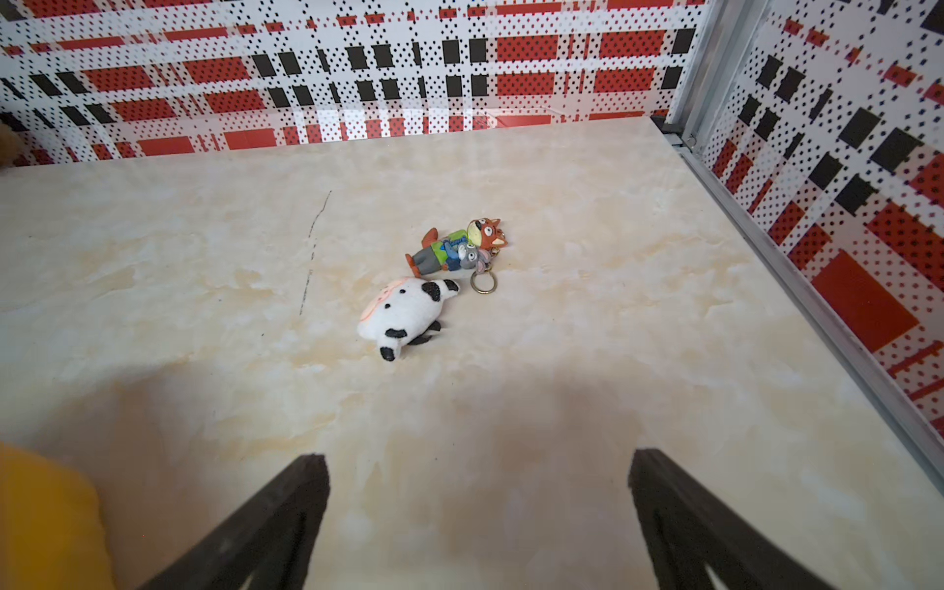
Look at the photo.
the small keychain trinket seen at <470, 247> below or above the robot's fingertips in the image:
above
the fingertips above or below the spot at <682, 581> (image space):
above
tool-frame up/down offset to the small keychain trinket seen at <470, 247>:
up by 0.3 centimetres
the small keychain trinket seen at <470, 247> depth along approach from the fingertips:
18.0 centimetres
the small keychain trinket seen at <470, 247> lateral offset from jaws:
left by 0.4 centimetres
